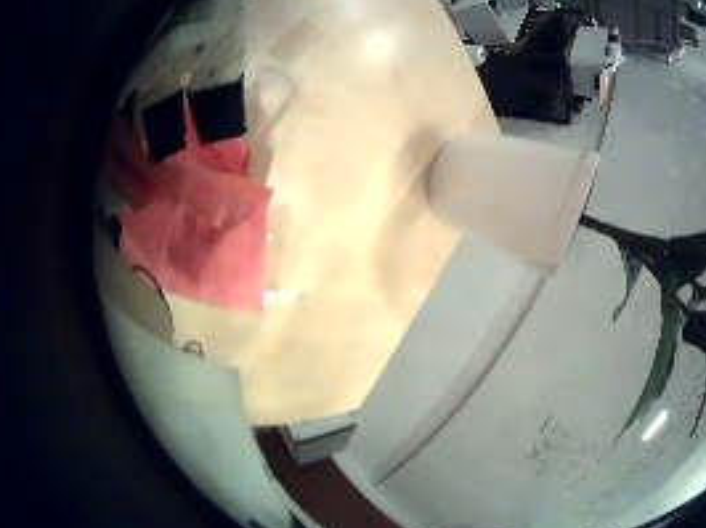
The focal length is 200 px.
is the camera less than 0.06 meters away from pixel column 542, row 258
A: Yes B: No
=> B
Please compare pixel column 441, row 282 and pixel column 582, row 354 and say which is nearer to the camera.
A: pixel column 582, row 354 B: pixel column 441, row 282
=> A
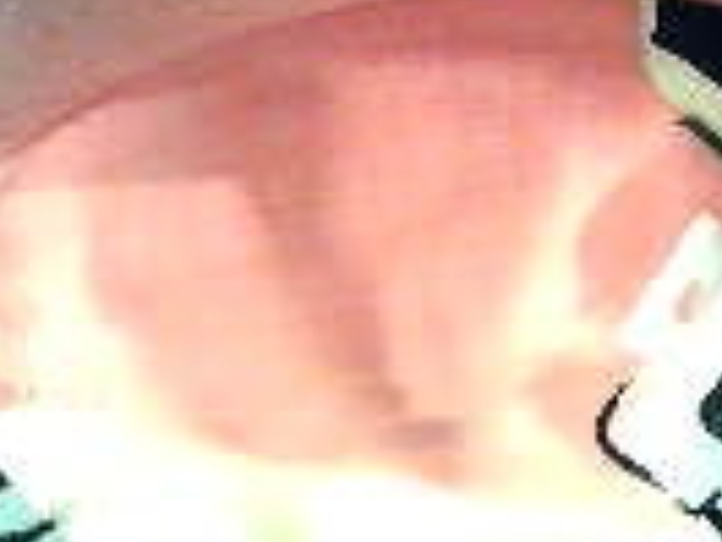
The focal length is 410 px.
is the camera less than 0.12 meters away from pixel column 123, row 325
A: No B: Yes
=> A
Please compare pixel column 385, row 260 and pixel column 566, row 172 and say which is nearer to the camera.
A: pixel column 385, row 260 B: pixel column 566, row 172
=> B
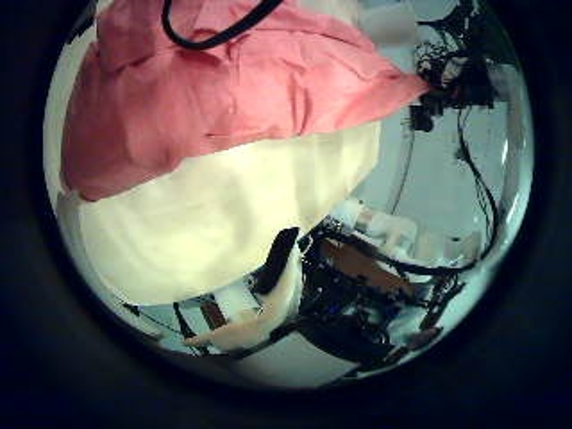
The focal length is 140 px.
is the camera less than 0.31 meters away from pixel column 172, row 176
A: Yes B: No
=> A
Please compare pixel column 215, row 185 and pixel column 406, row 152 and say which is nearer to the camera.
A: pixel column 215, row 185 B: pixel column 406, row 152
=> A
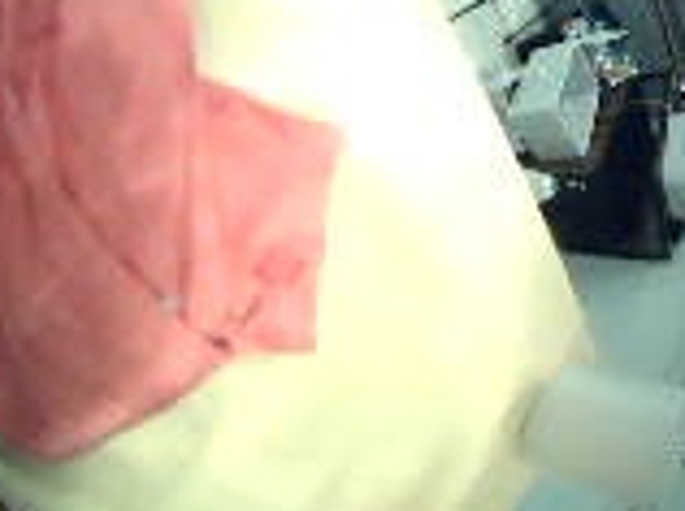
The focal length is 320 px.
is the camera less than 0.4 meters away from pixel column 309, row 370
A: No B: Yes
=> B
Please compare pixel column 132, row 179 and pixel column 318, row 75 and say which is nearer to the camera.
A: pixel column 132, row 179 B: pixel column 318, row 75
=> A
